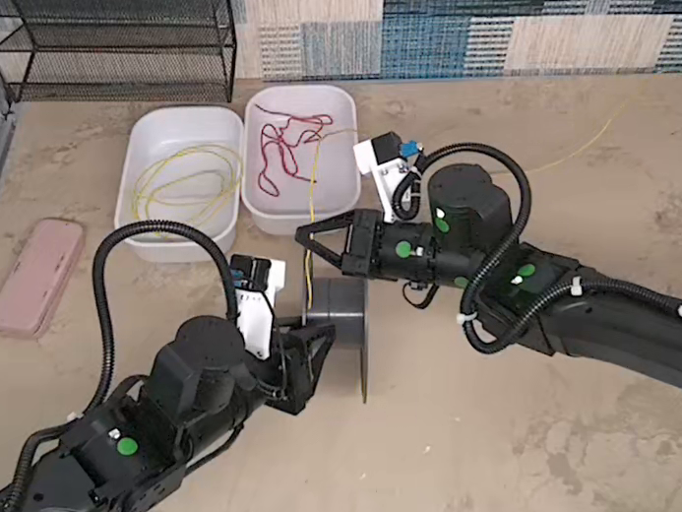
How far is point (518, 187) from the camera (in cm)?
69.9
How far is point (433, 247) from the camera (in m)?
0.713
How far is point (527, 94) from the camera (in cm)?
123.3
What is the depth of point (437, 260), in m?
0.697
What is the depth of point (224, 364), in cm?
58.0
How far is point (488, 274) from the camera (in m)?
0.658
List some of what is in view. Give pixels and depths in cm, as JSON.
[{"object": "pink eraser block", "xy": [28, 301], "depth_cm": 95.4}]
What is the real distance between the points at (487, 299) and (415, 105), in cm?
60.3
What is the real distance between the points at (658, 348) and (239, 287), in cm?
34.9
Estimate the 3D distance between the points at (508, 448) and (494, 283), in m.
0.311
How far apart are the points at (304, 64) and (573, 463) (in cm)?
72.1
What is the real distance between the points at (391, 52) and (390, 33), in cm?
3.8
